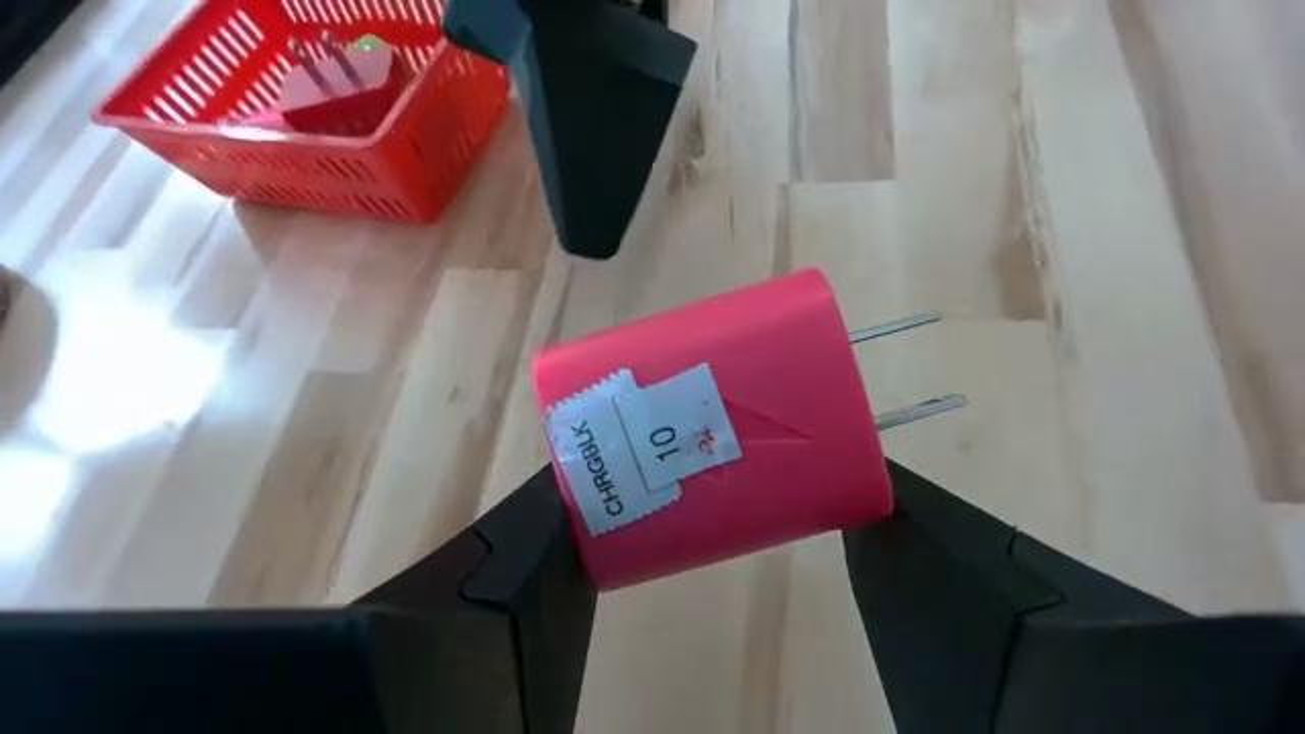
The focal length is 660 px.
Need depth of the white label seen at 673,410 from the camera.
7.8 cm
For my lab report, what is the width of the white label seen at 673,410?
1.1 cm
